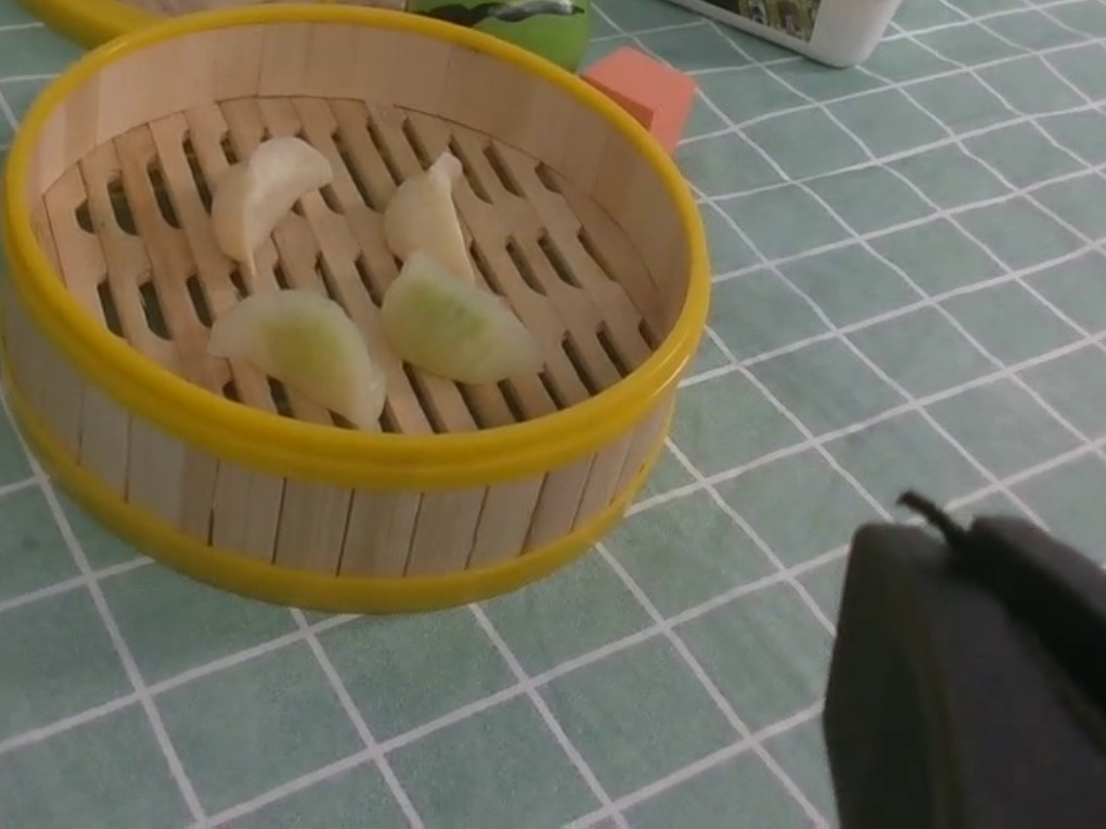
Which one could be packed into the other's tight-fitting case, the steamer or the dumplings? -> the dumplings
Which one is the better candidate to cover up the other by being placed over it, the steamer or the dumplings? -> the steamer
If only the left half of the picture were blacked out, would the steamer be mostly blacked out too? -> yes
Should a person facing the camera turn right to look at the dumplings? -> yes
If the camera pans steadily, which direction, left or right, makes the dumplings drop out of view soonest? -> right
